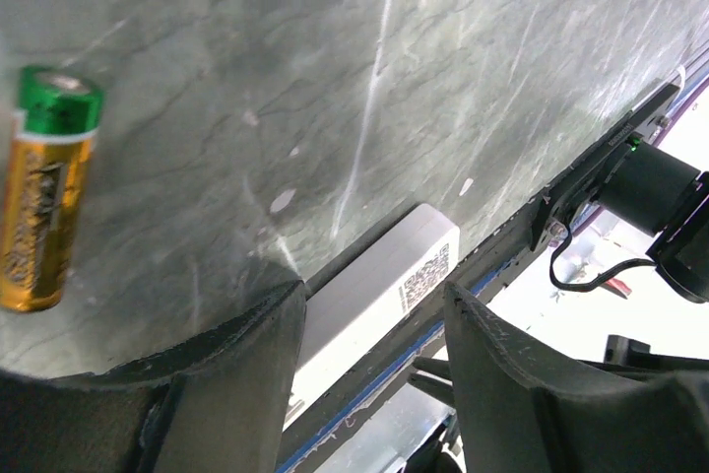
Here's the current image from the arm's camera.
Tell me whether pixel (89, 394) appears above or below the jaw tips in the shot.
below
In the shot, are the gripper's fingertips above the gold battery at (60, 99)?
no
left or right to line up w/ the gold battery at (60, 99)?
left
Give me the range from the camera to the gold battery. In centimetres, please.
6.0 cm
